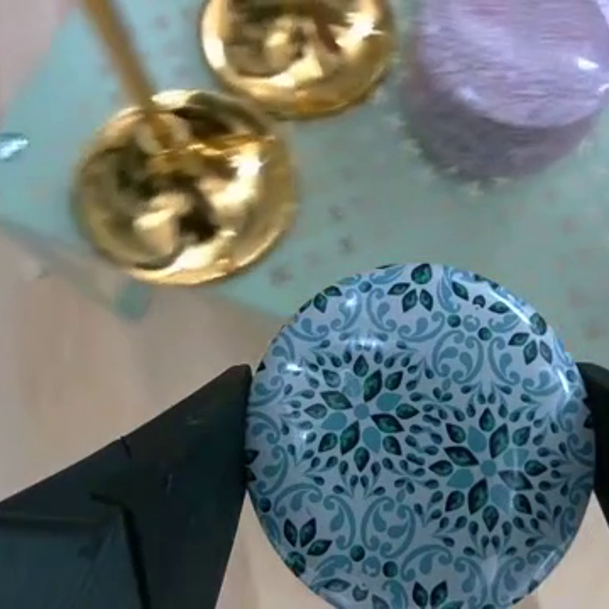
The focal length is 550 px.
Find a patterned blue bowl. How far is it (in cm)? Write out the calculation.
Location: (422, 433)
Opposite edges: (247, 436), (592, 436)
Span in the image = 592 - 247 = 345 px
True span ≈ 5.8 cm
Distance from the camera = focal length * true span / span in the image = 550 * 5.8 / 345 = 9.2 cm
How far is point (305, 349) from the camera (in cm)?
9.5
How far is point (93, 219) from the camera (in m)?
0.16
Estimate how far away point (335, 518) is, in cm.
8.8
